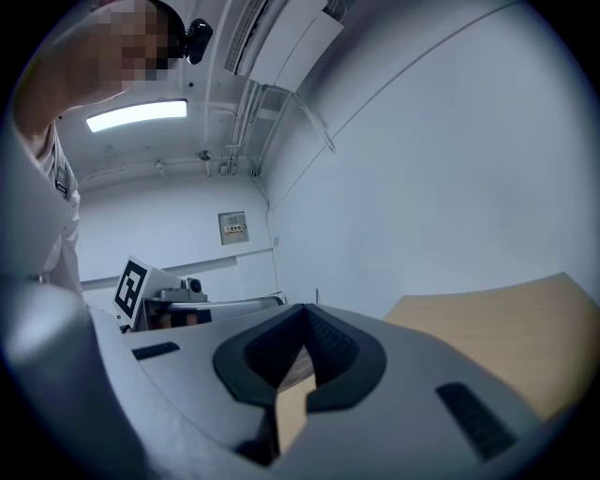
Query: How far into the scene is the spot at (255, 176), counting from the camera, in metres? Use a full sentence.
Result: In camera coordinates, the spot at (255, 176) has a depth of 2.582 m.
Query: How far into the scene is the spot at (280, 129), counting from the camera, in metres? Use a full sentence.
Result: In camera coordinates, the spot at (280, 129) has a depth of 1.677 m.
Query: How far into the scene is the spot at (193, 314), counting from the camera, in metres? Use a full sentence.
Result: In camera coordinates, the spot at (193, 314) has a depth of 0.108 m.
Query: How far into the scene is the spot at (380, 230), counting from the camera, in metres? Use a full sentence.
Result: In camera coordinates, the spot at (380, 230) has a depth of 0.904 m.
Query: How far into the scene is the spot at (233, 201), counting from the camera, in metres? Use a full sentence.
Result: In camera coordinates, the spot at (233, 201) has a depth of 2.311 m.
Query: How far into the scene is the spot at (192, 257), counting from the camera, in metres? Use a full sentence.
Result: In camera coordinates, the spot at (192, 257) has a depth of 1.857 m.
